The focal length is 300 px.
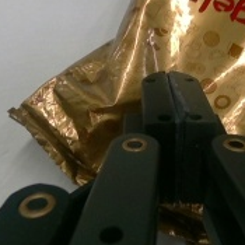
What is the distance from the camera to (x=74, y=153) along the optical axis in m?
0.100

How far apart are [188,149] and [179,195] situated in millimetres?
13

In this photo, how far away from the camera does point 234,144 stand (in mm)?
73

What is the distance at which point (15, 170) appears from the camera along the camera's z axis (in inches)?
4.84

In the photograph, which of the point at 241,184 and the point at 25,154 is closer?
the point at 241,184

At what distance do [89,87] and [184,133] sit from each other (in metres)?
0.041

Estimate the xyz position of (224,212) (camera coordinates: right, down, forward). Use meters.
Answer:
(0.024, 0.021, 0.071)

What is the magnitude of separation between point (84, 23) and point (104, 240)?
0.430 feet

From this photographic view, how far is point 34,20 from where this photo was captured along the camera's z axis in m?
0.162

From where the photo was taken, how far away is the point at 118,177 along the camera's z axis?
6.3cm

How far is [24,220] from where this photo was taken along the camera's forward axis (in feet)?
0.192

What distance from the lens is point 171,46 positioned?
10.8cm

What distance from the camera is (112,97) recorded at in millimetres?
102

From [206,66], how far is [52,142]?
0.058 meters

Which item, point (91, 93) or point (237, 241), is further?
point (91, 93)

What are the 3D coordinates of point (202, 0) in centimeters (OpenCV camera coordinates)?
(3.0, -4.6, 10.9)

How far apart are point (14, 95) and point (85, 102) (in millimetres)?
53

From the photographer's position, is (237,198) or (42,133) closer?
(237,198)

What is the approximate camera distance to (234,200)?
60mm

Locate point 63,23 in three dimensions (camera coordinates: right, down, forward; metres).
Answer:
(-0.031, -0.053, 0.160)

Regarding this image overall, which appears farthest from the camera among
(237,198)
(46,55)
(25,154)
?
(46,55)

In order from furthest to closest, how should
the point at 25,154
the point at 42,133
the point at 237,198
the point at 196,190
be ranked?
the point at 25,154, the point at 42,133, the point at 196,190, the point at 237,198
